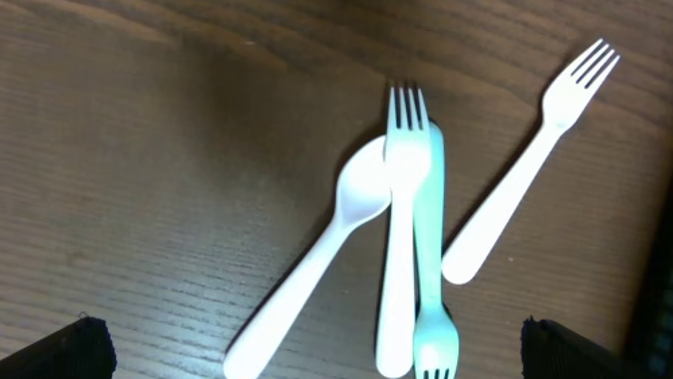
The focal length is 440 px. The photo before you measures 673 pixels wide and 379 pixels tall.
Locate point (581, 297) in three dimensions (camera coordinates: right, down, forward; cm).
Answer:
(14.8, 6.5, 27.1)

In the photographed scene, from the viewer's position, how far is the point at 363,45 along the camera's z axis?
0.806 ft

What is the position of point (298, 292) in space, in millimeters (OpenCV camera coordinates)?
(-21, 56, 238)

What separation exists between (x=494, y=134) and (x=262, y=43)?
14.2 centimetres

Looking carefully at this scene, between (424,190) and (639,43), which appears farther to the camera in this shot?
(639,43)

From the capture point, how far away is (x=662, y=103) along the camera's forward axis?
276 millimetres

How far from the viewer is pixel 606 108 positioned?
27.0 centimetres

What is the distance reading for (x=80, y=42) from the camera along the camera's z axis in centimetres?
22.1

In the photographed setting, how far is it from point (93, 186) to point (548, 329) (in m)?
0.22

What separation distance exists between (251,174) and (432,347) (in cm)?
13.7

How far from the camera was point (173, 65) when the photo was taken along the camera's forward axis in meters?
0.23

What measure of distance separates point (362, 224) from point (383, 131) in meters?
0.05

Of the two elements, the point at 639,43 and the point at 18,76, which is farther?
the point at 639,43

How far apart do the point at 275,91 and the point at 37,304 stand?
17.0 cm

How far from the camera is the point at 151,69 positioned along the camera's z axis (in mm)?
228

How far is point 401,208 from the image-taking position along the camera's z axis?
0.24 m

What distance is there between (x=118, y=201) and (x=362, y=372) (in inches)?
6.50

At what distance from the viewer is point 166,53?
229 mm

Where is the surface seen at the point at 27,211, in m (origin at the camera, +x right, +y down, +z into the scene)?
(-0.162, 0.011, 0.219)

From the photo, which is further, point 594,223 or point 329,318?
point 594,223

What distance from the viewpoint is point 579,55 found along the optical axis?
0.874 feet
